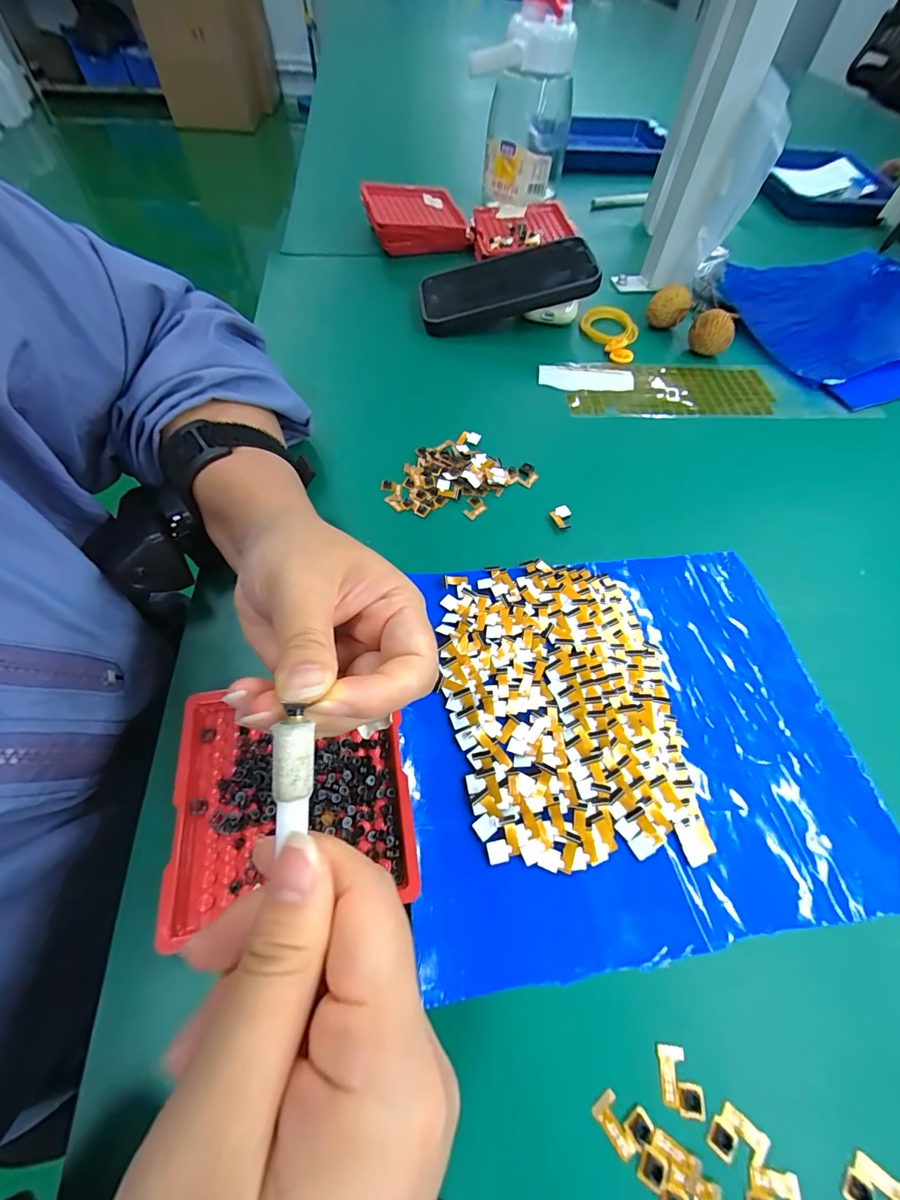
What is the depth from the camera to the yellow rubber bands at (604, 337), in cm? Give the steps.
Edge pixels: (579, 325), (637, 326)
Real span across the line of sight ≈ 5.6 cm
Span in pixels = sqrt((637 - 579)^2 + (326 - 325)^2) = 58 px
Focal length ≈ 430 px
Depth = focal length * real span / span in pixels = 430 * 5.6 / 58 = 41.5 cm
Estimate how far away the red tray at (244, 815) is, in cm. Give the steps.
Edge pixels: (161, 876), (419, 876)
Real span across the line of sight ≈ 11.6 cm
Span in pixels = 419 - 161 = 258 px
Depth = focal length * real span / span in pixels = 430 * 11.6 / 258 = 19.3 cm
